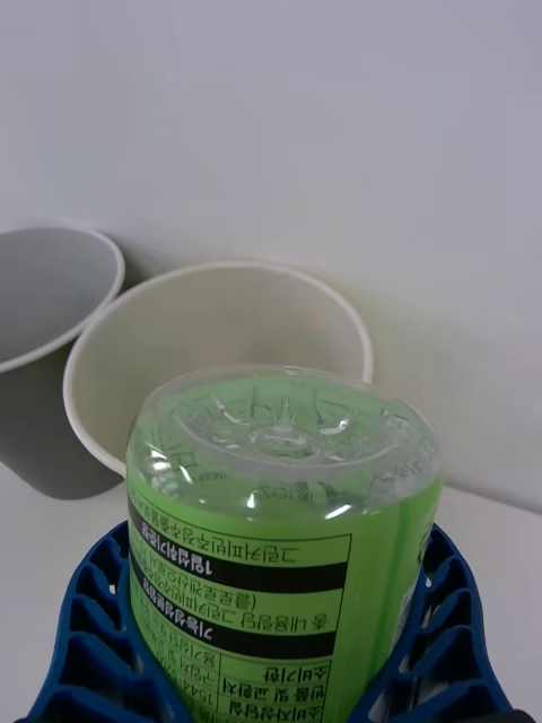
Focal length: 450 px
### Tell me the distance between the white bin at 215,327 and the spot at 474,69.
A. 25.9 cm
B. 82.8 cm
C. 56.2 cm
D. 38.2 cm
A. 25.9 cm

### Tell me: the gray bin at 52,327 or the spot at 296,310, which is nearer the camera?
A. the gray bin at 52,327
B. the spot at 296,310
B. the spot at 296,310

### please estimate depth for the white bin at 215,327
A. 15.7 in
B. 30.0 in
A. 15.7 in

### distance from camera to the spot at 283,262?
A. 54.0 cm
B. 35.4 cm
B. 35.4 cm

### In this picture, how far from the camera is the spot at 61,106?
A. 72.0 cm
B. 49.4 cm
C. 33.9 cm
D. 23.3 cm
C. 33.9 cm

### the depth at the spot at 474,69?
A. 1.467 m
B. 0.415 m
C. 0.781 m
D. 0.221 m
D. 0.221 m

